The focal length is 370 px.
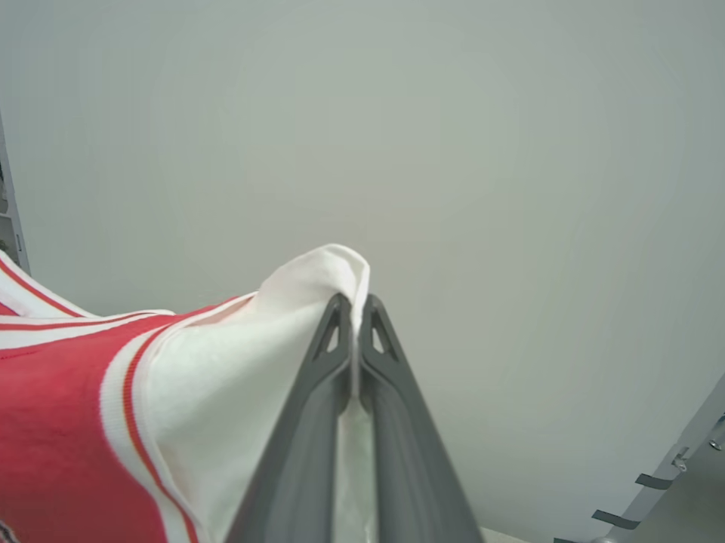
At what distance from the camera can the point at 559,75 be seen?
38.5 cm

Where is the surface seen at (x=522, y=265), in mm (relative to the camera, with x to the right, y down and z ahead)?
(195, -7, 464)

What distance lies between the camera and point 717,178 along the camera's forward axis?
38.2cm

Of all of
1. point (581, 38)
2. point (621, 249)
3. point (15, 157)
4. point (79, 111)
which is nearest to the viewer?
point (581, 38)

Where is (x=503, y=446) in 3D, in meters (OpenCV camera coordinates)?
(0.212, 0.265, 0.569)

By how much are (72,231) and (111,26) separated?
0.36 m

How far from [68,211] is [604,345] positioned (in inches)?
34.31

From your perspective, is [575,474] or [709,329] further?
[575,474]

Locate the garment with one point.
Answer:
(11, 391)

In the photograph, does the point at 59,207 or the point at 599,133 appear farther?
the point at 59,207

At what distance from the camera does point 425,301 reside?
1.683 ft

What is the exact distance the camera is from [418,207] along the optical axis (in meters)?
0.47

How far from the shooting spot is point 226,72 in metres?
0.47

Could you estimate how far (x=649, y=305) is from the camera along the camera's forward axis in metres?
0.44

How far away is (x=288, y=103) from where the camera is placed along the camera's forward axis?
1.522 feet

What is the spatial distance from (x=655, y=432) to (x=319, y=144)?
58.4 centimetres

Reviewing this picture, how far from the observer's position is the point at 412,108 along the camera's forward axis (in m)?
0.43

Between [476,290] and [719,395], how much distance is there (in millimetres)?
320
